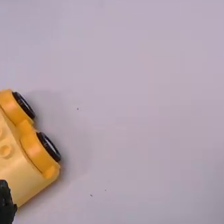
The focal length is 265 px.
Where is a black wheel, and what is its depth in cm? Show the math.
Location: (48, 145)
Edge pixels: (38, 132), (60, 161)
Apparent size = sqrt((60 - 38)^2 + (161 - 132)^2) = 36 px
Real size: about 2.7 cm
Depth = focal length * real size / apparent size = 265 * 2.7 / 36 = 19.9 cm
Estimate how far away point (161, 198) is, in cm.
18.5
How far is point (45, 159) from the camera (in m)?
0.182
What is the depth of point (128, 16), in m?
0.280
